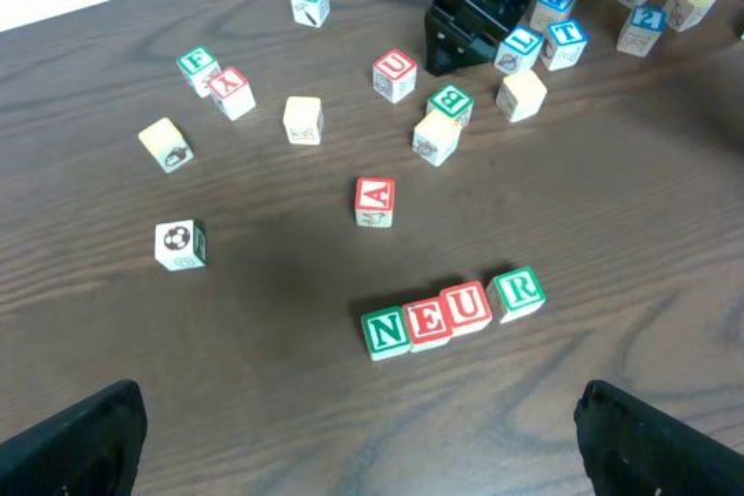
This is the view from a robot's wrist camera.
### what correction lines the end effector up with the white cube at (229,84)? horizontal and vertical
Roughly 116 mm to the left and 27 mm up.

### Which side would I find the wooden cube at (161,138) on relative to my fingers, left or right?
left

